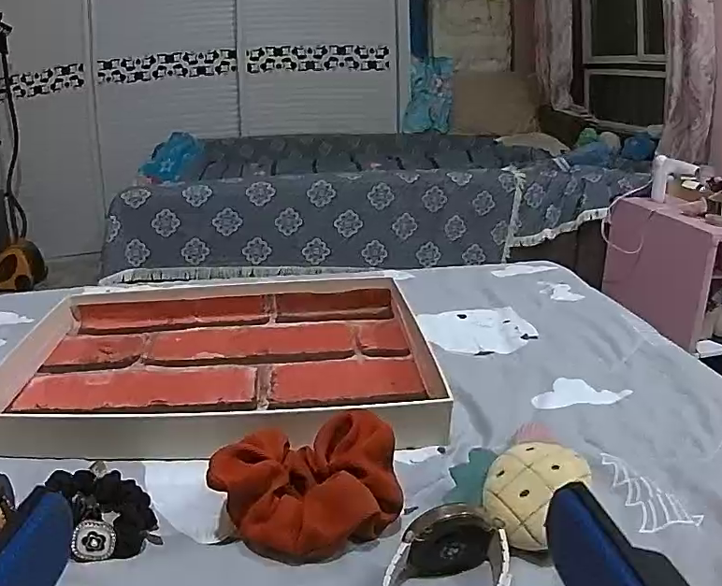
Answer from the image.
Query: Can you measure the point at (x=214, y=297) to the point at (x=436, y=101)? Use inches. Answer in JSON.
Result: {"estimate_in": 133.6}
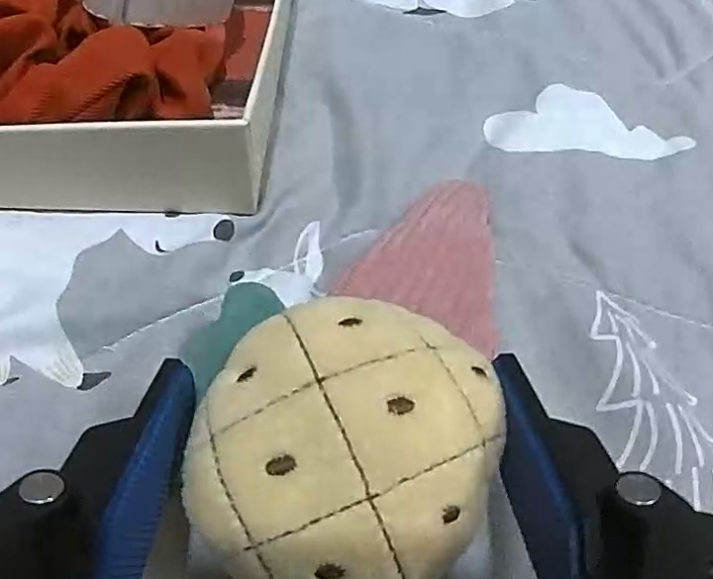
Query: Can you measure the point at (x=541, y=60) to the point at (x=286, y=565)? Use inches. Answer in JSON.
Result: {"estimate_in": 8.3}
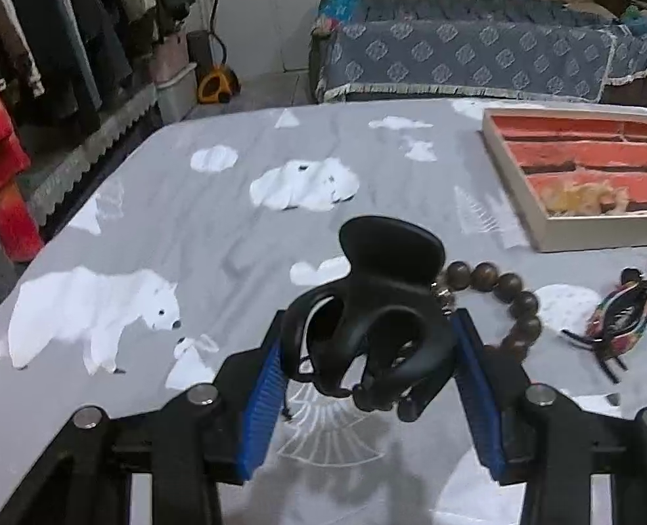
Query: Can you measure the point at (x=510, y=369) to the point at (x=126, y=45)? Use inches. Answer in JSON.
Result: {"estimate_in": 88.6}
